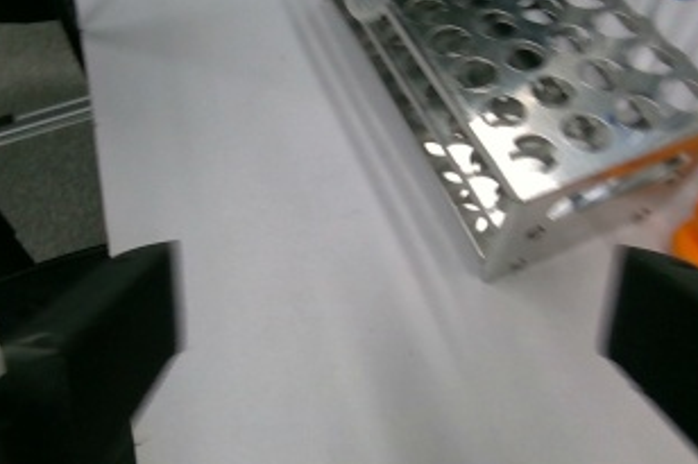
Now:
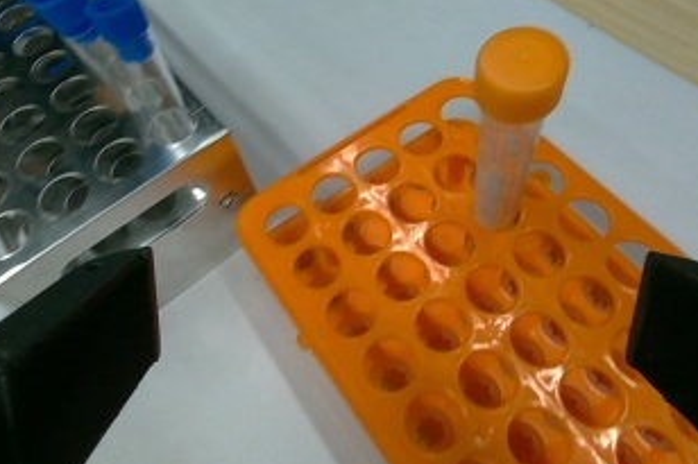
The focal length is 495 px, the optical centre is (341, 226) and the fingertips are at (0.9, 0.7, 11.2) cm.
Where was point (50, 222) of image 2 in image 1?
[577, 154]
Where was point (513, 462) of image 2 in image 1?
out of view
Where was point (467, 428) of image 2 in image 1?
out of view
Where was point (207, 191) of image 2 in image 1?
[678, 166]
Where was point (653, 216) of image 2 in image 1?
out of view
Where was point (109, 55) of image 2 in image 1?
out of view
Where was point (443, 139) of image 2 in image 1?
out of view
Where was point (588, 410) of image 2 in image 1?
out of view
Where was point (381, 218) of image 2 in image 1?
out of view
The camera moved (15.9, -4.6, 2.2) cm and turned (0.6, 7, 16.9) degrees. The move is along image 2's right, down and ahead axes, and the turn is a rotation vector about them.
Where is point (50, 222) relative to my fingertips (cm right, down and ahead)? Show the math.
Match in image 1: (577, 154)
Lens distortion: small
Without the rotation = (577, 154) rotated by (-0.6, -7, -16.9) degrees = (479, 109)
Shift in x = 479 − 50 = 429 px
Pixels from centre = 479 − 341 = 138 px
Depth = (focal length × move right − pixels from centre × move ahead) / shift = (495 × 15.9 − 138 × 2.2) / 429 = (7870.5 − 303.6) / 429 = 7566.9 / 429 = 17.6 cm
Right of the camera = (x − centre x) × depth / focal length = (50 − 341) × 17.6 / 495 = -10.3 cm
Down from the camera = (y − centre y) × depth / focal length = (222 − 226) × 17.6 / 495 = -0.1 cm
From the fingertips = (right, down, depth) − fingertips = (-10.3, -0.1, 17.6) − (0.9, 0.7, 11.2) = (-11.2, -0.8, 6.4) cm
Is that point where the fingertips would close? no
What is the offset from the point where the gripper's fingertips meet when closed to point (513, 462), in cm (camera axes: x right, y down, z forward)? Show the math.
Match in image 1: out of view, so can't triangulate
Depth by eye ≈ 14.6 cm
Right of the camera = (x − centre x) × depth / focal length = (513 − 341) × 14.6 / 495 = 5.1 cm
Down from the camera = (y − centre y) × depth / focal length = (462 − 226) × 14.6 / 495 = 7.0 cm
From the fingertips = (right, down, depth) − fingertips = (5.1, 7.0, 14.6) − (0.9, 0.7, 11.2) = (4.2, 6.3, 3.4) cm
Is that point where the fingertips would close? no
